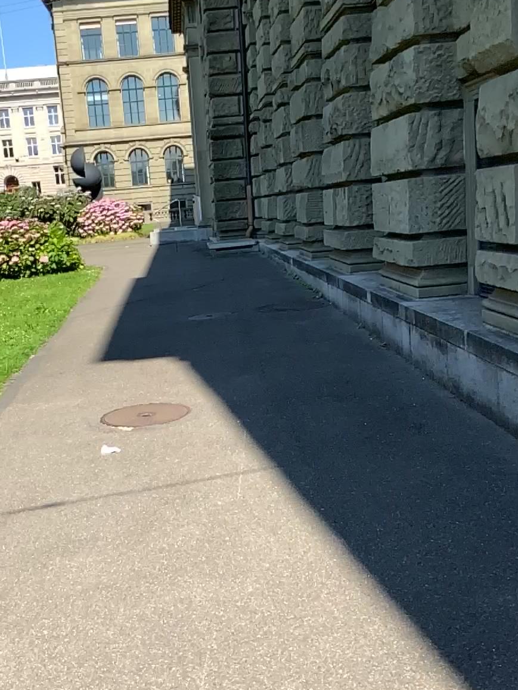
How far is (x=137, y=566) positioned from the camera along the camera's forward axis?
409cm

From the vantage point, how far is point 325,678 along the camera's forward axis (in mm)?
3039

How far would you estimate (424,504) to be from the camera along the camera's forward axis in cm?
450

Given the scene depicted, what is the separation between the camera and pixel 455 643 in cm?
317

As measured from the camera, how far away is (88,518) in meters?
4.75

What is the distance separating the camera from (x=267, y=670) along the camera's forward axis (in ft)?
10.3
